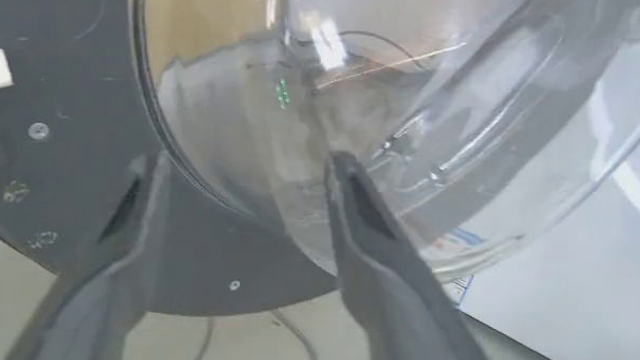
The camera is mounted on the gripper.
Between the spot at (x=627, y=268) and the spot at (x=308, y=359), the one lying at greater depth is the spot at (x=308, y=359).
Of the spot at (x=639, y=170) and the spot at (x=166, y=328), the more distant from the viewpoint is the spot at (x=166, y=328).
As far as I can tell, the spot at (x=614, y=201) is 52 centimeters from the camera.
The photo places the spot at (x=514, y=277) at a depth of 63 centimeters.
